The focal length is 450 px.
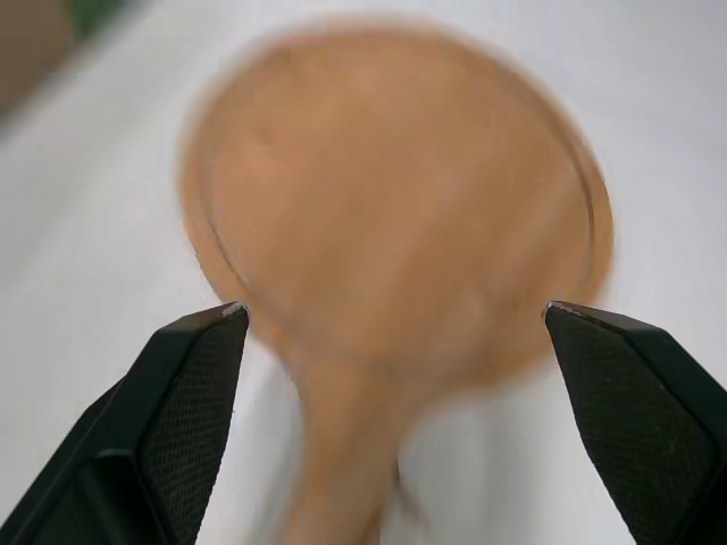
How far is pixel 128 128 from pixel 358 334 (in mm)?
139

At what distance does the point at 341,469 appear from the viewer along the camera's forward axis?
0.497 ft

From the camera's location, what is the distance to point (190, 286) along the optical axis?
0.177 meters

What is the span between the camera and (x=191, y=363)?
7.1cm

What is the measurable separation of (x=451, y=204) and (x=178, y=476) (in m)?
0.165

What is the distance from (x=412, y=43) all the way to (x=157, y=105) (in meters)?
0.135

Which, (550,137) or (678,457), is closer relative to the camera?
(678,457)

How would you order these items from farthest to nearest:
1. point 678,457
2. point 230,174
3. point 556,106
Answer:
1. point 556,106
2. point 230,174
3. point 678,457

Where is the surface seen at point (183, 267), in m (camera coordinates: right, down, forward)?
(-0.074, -0.003, 0.180)

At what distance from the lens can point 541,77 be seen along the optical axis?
25.5 centimetres

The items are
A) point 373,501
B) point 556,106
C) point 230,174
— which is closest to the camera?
point 373,501

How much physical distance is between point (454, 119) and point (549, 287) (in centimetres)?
9.6

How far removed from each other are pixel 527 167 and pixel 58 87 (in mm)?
222

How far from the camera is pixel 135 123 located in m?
0.200

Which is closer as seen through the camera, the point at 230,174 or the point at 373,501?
the point at 373,501

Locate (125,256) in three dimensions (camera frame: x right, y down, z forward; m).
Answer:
(-0.096, -0.007, 0.177)

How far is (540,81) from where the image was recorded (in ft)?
0.833

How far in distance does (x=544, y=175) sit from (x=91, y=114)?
21.3cm

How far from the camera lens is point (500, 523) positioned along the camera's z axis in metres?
0.156

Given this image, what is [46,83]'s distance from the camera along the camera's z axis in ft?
0.648

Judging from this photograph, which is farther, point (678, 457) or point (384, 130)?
point (384, 130)

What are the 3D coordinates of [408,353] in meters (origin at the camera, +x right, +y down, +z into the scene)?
(0.017, 0.031, 0.172)

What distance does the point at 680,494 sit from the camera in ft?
0.201
